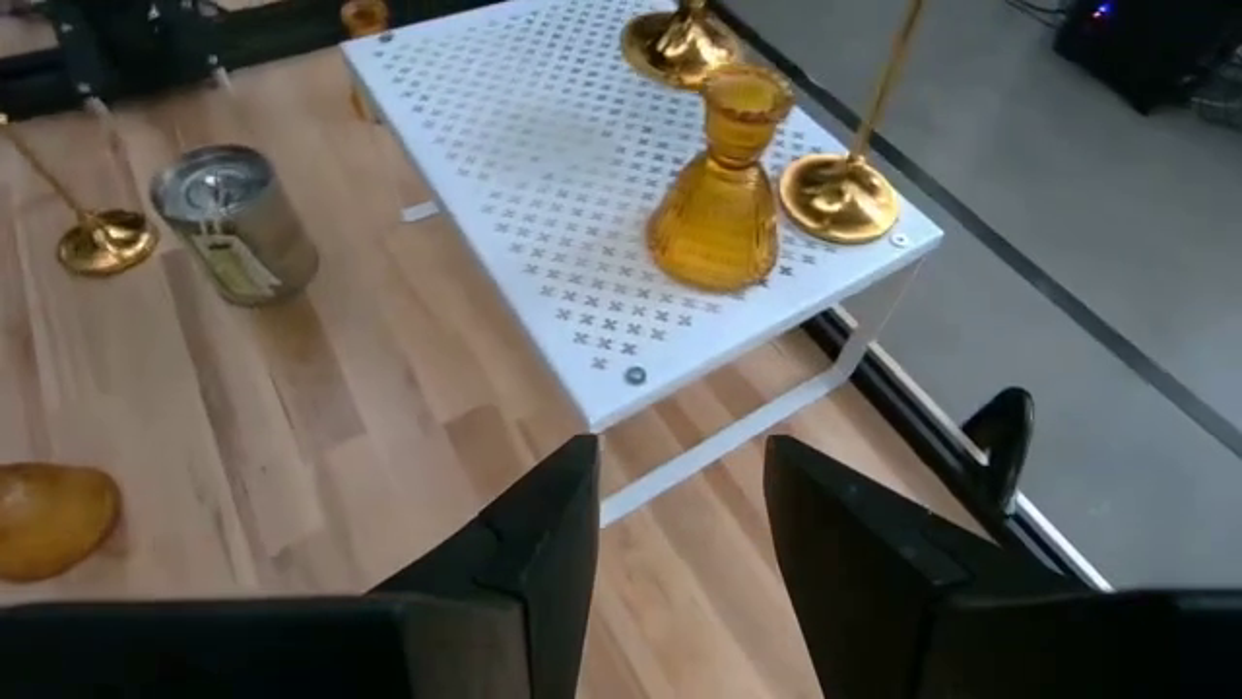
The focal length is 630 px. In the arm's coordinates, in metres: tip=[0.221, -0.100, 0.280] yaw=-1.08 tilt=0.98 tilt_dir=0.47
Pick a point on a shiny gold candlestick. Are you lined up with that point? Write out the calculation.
Shiny gold candlestick: at (680, 45)
Going straight down, the gripper lands at: (638, 697)
Error right in the image ≈ 0.012 m
Error up in the image ≈ 0.260 m
Image right, in the arm's axes = (cos(yaw), sin(yaw)) = (cos(-1.08), sin(-1.08)) = (0.471, -0.882)
Image up, in the arm's axes = (-sin(yaw), cos(yaw)) = (0.882, 0.471)
Move = error right × image right + error up × image up = 0.012 × (0.471, -0.882) + 0.260 × (0.882, 0.471) = (0.235, 0.112) m
Target = tip + move = (0.221, -0.100) + (0.235, 0.112) = (0.456, 0.012) m
Distance to move = √(0.235² + 0.112²) = 0.260 m
Lined up (within 0.02 m)? 0.260 ≥ 0.02, so no
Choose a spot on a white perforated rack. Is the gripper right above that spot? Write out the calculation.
White perforated rack: at (550, 142)
Going straight down, the gripper lands at: (638, 697)
Error right in the image ≈ -0.058 m
Error up in the image ≈ 0.266 m
Image right, in the arm's axes = (cos(yaw), sin(yaw)) = (cos(-1.08), sin(-1.08)) = (0.471, -0.882)
Image up, in the arm's axes = (-sin(yaw), cos(yaw)) = (0.882, 0.471)
Move = error right × image right + error up × image up = -0.058 × (0.471, -0.882) + 0.266 × (0.882, 0.471) = (0.207, 0.176) m
Target = tip + move = (0.221, -0.100) + (0.207, 0.176) = (0.428, 0.076) m
Distance to move = √(0.207² + 0.176²) = 0.272 m
Lined up (within 0.02 m)? 0.272 ≥ 0.02, so no
